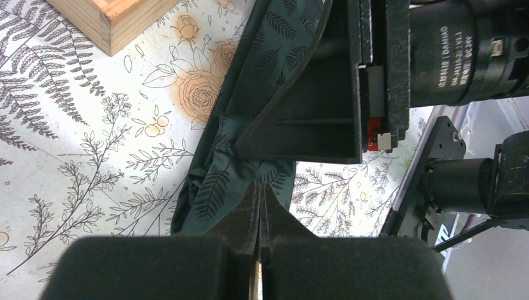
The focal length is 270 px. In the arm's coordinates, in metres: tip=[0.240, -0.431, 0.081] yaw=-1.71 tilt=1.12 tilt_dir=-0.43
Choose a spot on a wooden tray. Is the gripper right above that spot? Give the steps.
Wooden tray: pixel (113, 21)
Going straight down, the gripper lands at: (237, 188)
Offset right in the image ≈ -0.080 m
Offset up in the image ≈ 0.087 m
Image right, in the arm's axes = (cos(yaw), sin(yaw)) = (cos(-1.71), sin(-1.71)) = (-0.139, -0.990)
Image up, in the arm's axes = (-sin(yaw), cos(yaw)) = (0.990, -0.139)
Move = offset right * image right + offset up * image up = -0.080 * (-0.139, -0.990) + 0.087 * (0.990, -0.139) = (0.097, 0.067) m
Goal = tip + move = (0.240, -0.431) + (0.097, 0.067) = (0.337, -0.364) m
Length of the move = sqrt(0.097^2 + 0.067^2) = 0.118 m
Lined up (within 0.02 m)? 0.118 >= 0.02, so no
